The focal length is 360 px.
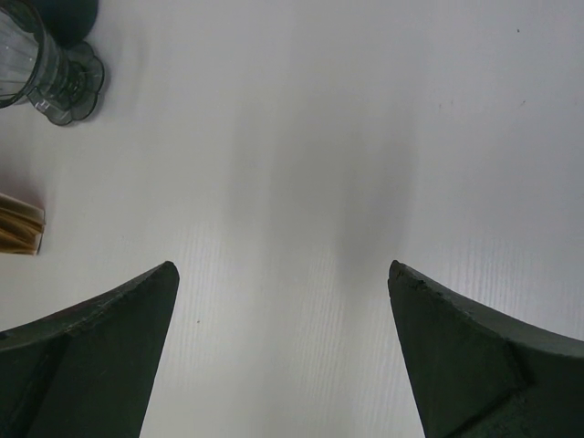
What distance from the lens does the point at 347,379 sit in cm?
29.8

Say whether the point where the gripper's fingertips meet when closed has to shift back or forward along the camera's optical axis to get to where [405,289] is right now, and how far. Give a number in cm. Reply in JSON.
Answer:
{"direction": "back", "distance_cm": 2.1}

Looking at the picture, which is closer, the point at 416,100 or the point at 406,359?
the point at 406,359

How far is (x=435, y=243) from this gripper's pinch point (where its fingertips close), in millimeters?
177

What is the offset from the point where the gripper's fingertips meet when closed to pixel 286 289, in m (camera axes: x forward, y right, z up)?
(0.169, -0.001, -0.040)

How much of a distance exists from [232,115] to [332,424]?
0.291 metres

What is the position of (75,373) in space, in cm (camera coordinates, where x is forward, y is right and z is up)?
(7.6, -4.7, -3.3)

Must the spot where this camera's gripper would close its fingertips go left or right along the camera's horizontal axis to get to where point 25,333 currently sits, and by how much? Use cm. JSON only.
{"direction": "left", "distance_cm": 5.3}

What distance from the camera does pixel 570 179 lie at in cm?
25.6

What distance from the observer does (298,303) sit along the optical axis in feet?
1.029

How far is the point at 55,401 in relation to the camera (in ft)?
0.228

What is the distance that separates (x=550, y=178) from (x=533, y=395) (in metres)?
0.254

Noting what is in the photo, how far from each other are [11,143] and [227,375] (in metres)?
0.383

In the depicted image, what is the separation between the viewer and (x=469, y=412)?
84 mm

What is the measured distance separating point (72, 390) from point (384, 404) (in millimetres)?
270

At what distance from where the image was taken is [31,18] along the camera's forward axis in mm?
339

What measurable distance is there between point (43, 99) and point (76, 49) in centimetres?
9.4

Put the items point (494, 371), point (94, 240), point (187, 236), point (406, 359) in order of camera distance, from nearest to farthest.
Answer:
point (494, 371), point (406, 359), point (187, 236), point (94, 240)

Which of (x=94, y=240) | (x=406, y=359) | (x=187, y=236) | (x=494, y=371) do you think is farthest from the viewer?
(x=94, y=240)

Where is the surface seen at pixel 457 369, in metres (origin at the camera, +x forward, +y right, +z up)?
(0.090, 0.042, -0.037)

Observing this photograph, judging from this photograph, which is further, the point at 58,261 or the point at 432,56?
the point at 58,261

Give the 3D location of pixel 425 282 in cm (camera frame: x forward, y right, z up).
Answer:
(11.7, 4.4, -2.0)

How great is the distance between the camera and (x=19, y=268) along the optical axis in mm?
418

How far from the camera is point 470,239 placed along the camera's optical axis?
0.274m

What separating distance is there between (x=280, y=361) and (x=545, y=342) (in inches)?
10.67

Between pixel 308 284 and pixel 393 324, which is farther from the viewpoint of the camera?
pixel 308 284

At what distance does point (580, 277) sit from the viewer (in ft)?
0.825
